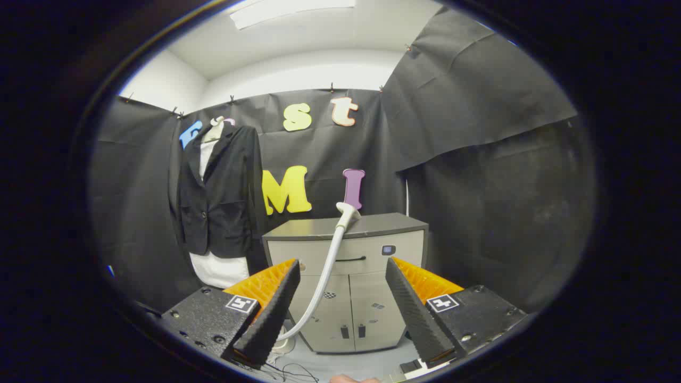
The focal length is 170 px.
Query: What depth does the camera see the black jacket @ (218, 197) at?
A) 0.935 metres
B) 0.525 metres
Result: B) 0.525 metres
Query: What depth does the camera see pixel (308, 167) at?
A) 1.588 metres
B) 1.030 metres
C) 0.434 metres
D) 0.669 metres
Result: B) 1.030 metres
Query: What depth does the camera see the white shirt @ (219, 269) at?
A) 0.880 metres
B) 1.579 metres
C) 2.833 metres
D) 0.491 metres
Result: D) 0.491 metres
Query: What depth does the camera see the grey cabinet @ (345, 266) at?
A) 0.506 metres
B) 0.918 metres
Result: A) 0.506 metres
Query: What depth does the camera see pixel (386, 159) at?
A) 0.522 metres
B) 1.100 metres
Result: B) 1.100 metres
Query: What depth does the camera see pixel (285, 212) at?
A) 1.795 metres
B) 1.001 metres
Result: B) 1.001 metres
